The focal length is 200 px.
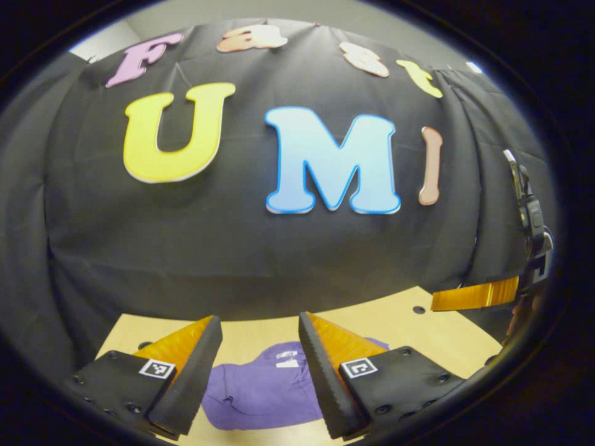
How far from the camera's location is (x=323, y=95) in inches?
16.92

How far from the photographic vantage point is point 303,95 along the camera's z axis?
417 millimetres

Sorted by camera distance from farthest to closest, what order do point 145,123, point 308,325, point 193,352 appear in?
point 145,123 → point 308,325 → point 193,352

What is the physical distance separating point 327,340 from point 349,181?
47.0cm

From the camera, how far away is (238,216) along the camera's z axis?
1.539 feet

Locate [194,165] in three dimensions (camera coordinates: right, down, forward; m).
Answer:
(-0.232, -0.156, 0.396)

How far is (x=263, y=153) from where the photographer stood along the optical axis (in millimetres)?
442

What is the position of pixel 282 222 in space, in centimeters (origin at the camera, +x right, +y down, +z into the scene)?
(-3.8, -0.3, 50.1)

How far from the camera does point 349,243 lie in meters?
0.58

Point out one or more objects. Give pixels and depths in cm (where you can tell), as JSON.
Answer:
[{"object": "wooden table", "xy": [398, 319], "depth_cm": 54.2}, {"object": "purple garment", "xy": [261, 387]}, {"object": "black cloth wall", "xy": [248, 248], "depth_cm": 50.2}]

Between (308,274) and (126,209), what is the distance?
0.56 m

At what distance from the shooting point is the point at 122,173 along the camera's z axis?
355 mm

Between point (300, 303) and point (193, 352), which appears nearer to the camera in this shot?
point (193, 352)

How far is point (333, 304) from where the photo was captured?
63.3 cm

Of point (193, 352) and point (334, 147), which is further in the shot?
point (334, 147)

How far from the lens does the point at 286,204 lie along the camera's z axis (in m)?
0.47

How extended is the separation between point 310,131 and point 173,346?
1.666 ft

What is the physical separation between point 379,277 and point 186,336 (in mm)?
694
